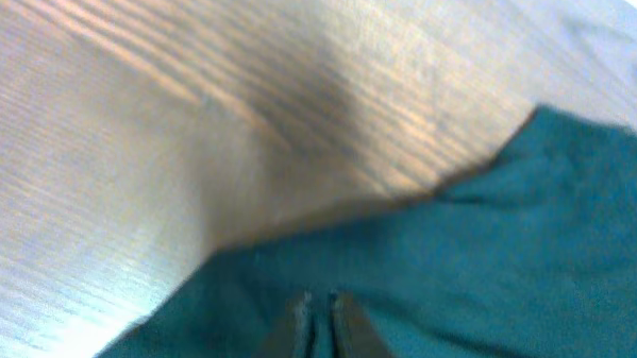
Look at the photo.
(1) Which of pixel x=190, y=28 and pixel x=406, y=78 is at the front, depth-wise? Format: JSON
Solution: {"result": "pixel x=190, y=28"}
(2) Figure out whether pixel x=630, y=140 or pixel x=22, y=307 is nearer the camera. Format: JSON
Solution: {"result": "pixel x=22, y=307"}
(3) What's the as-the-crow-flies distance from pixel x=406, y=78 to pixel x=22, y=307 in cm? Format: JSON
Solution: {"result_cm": 26.7}
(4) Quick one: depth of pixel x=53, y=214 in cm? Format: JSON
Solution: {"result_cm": 17.3}
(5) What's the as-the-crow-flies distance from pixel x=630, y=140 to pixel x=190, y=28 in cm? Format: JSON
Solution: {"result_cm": 39.9}
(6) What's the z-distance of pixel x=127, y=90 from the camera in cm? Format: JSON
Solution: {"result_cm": 19.9}
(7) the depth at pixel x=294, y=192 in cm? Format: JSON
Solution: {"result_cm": 21.4}
